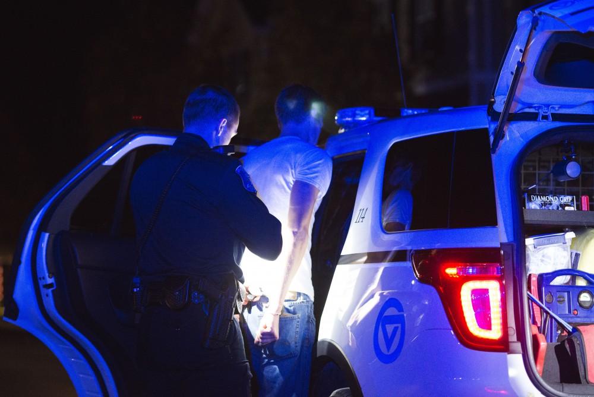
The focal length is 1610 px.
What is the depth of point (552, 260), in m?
8.48
